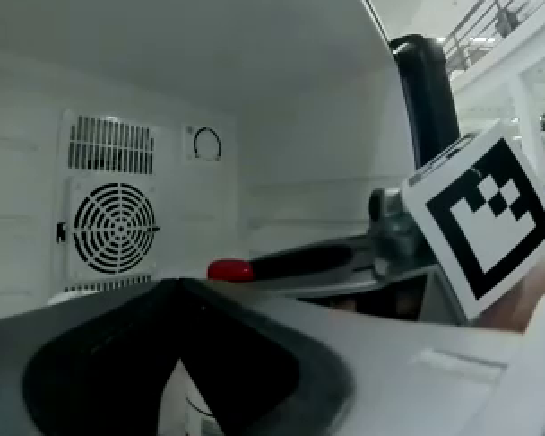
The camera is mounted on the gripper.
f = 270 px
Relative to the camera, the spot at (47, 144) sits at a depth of 6.1 inches.
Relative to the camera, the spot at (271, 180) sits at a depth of 13.1 inches.
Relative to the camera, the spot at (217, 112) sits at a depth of 12.5 inches.
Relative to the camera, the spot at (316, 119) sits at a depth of 11.7 inches.
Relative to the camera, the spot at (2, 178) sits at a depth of 5.1 inches.
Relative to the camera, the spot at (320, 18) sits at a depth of 6.4 inches.
